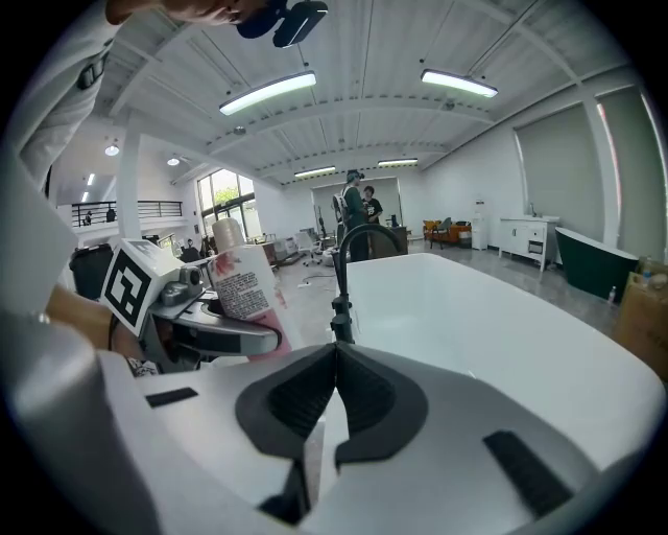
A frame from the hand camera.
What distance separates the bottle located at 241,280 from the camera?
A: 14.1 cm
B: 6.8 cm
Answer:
A: 14.1 cm
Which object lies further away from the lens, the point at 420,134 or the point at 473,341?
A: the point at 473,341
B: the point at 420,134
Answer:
B: the point at 420,134
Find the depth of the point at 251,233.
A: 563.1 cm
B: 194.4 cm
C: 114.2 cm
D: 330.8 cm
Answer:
A: 563.1 cm
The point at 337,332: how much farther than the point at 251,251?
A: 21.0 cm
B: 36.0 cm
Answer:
A: 21.0 cm
